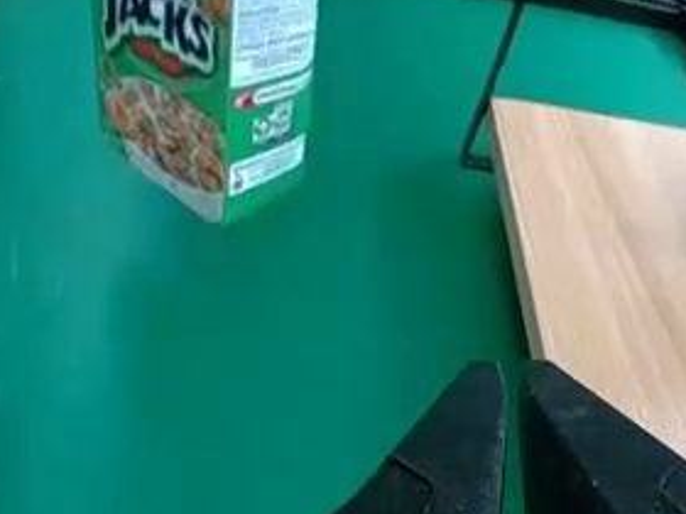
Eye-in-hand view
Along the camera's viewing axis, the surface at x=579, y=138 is 15.8 inches out.
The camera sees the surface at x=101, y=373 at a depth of 12.5 inches.
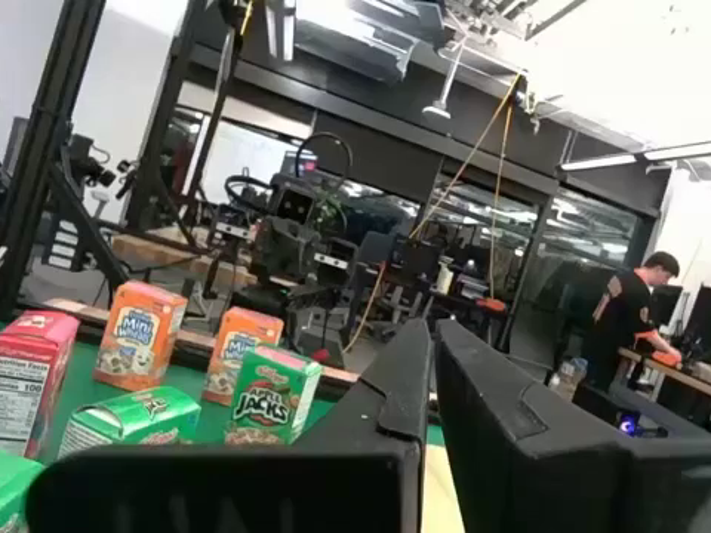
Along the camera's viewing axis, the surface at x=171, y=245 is 82.3 inches out.
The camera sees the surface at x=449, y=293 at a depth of 170.5 inches.
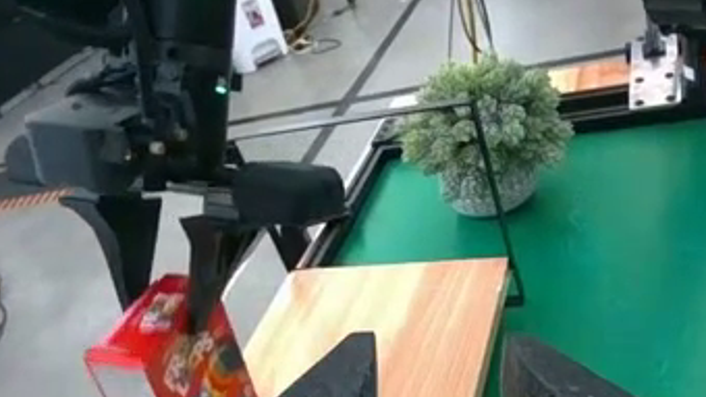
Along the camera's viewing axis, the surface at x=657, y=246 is 20.7 inches out.
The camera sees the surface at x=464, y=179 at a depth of 23.1 inches.
